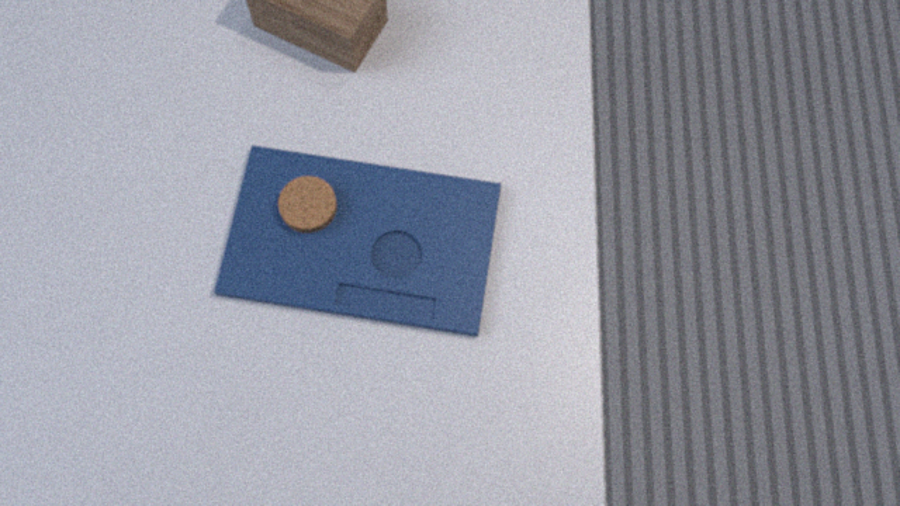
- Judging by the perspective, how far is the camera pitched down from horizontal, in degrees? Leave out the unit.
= 71
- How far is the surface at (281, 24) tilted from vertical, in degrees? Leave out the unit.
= 0
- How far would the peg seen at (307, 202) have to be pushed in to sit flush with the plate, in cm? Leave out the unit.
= 1
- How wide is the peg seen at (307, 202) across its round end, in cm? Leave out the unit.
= 4
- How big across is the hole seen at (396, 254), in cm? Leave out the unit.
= 4
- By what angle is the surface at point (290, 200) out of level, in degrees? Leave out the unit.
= 0
